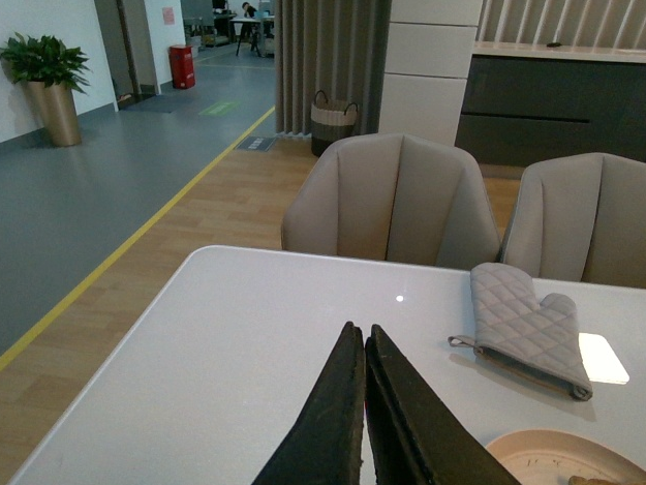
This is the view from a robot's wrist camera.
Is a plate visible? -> Yes
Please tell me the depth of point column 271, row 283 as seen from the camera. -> Roughly 72 cm
